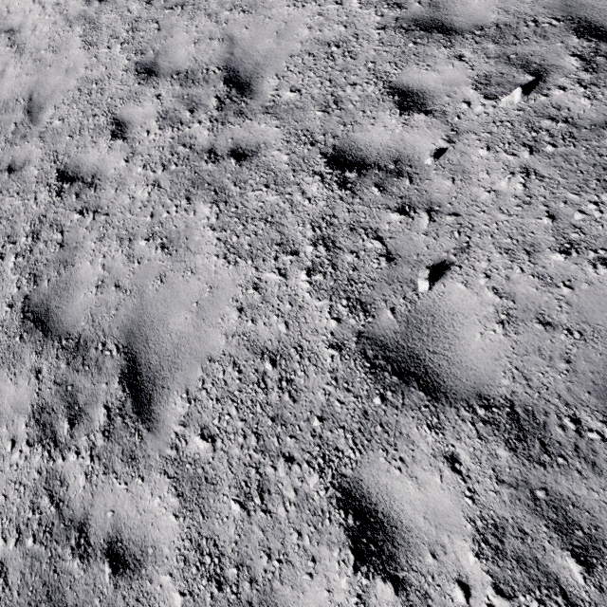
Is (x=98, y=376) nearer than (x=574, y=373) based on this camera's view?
No

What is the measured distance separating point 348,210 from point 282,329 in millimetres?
1369

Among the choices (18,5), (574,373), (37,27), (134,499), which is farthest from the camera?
(18,5)

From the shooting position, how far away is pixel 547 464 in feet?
6.49

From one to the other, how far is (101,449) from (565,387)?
3.83 meters

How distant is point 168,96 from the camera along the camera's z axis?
14.8 ft

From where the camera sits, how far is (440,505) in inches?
80.4

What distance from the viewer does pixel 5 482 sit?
2939mm

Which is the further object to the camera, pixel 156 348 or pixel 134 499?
pixel 156 348

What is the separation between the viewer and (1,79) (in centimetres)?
610

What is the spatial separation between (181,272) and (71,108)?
14.0 feet

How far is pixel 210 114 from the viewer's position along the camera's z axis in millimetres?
4141

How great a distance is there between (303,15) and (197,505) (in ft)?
20.0

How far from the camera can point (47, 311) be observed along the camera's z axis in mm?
3600

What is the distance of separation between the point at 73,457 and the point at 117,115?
15.7ft

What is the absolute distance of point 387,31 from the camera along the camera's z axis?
3.82m

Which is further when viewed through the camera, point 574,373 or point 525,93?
point 525,93

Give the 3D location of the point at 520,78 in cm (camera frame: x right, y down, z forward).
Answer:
(224, -233, 313)

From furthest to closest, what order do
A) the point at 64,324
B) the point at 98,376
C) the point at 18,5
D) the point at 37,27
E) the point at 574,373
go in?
the point at 18,5
the point at 37,27
the point at 64,324
the point at 98,376
the point at 574,373

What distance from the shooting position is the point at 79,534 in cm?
259

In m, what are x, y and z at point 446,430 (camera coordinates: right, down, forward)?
(1.03, 0.91, 2.19)

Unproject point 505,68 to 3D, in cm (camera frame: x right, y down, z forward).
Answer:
(214, -248, 321)

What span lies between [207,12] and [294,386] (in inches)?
242
